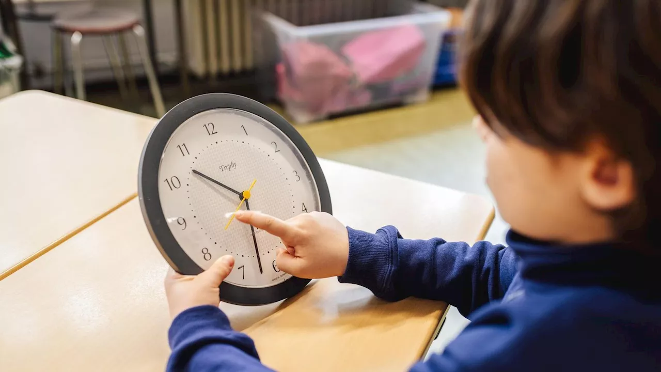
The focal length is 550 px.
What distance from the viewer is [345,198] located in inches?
34.8

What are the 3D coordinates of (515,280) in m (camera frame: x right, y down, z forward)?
(0.19, 0.10, 0.58)

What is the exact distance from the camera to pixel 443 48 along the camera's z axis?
10.1ft

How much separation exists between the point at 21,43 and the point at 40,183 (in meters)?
1.90

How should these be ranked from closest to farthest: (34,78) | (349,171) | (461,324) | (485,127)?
(485,127) → (349,171) → (461,324) → (34,78)

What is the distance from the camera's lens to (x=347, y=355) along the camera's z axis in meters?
0.58

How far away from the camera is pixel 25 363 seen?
57cm

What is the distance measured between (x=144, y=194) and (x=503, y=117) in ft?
1.20

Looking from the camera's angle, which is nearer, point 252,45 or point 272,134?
point 272,134

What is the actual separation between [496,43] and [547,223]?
157 mm

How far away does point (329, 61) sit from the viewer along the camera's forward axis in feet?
8.45

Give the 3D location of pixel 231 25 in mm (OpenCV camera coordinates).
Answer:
(-503, -811, 2766)

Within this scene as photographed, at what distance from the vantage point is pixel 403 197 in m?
0.90

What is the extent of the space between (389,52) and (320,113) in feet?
1.49

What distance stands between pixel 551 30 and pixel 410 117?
2.53 m

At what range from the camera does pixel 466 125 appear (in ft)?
9.25

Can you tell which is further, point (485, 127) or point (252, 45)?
point (252, 45)

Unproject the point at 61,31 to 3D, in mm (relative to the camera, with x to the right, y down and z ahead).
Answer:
(-1051, -603, 2139)

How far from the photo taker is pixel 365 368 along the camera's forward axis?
0.57 metres

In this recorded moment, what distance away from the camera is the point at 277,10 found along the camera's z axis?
2.82 metres

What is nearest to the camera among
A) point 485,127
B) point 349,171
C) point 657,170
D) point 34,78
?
point 657,170

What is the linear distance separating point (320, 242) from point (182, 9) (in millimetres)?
2471

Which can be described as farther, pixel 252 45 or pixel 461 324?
pixel 252 45
